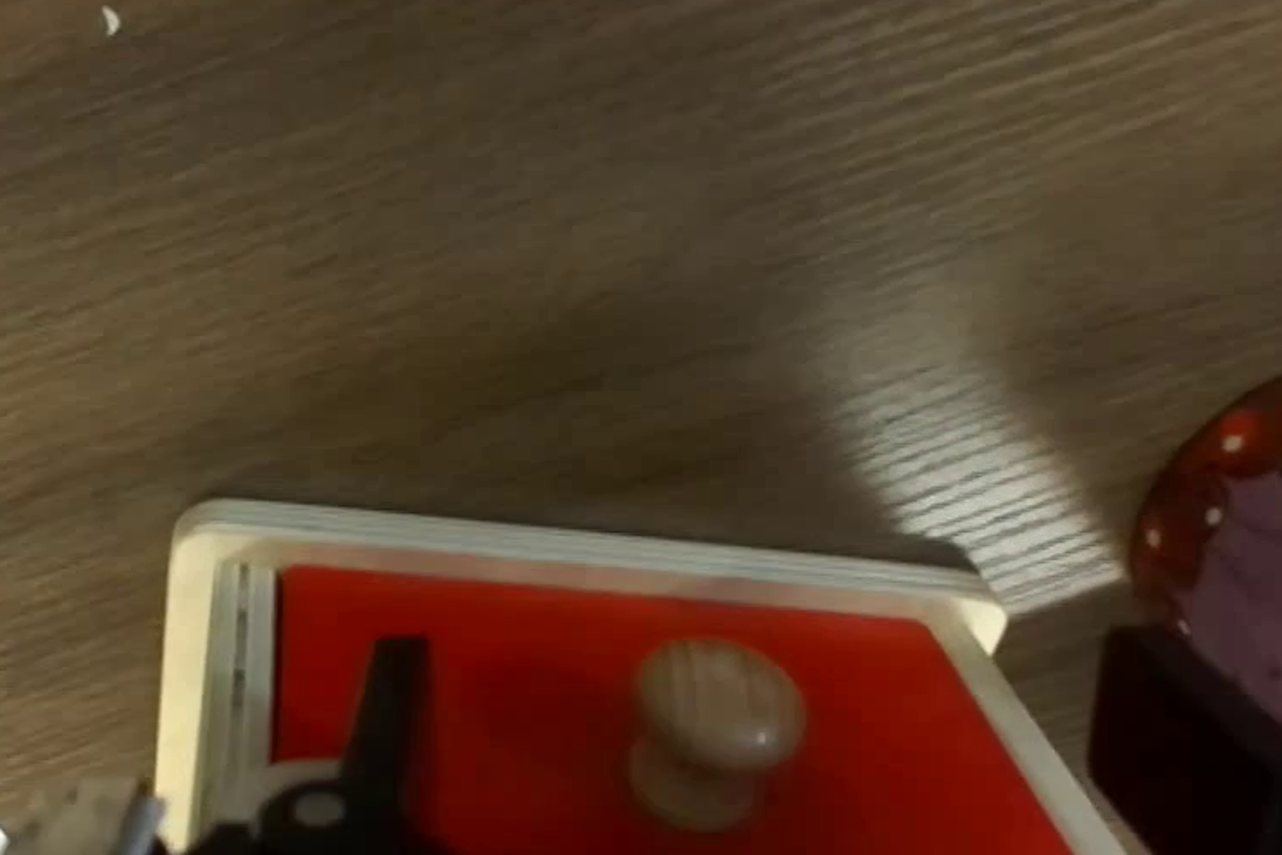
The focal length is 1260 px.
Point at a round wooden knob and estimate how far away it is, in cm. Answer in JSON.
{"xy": [717, 717], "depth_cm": 16.5}
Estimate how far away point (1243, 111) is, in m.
0.188
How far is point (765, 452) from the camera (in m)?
0.213
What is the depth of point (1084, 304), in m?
0.204
